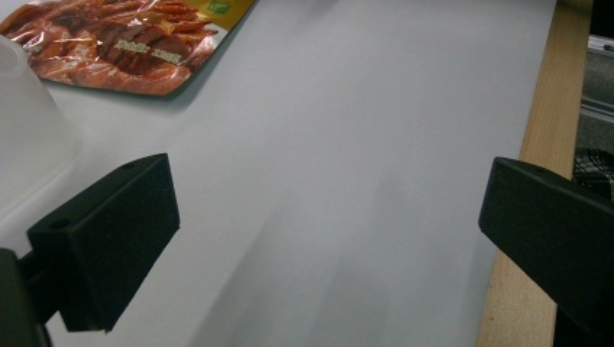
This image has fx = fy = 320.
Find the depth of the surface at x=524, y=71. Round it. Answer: 20 centimetres from the camera.
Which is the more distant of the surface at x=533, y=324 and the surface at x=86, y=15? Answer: The surface at x=86, y=15 is further away.
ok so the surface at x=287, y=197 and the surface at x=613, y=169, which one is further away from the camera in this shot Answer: It would be the surface at x=613, y=169.
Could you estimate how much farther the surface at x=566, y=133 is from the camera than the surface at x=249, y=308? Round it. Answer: That's about 6 centimetres.
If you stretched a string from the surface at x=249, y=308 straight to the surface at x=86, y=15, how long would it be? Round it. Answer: That's roughly 23 centimetres.
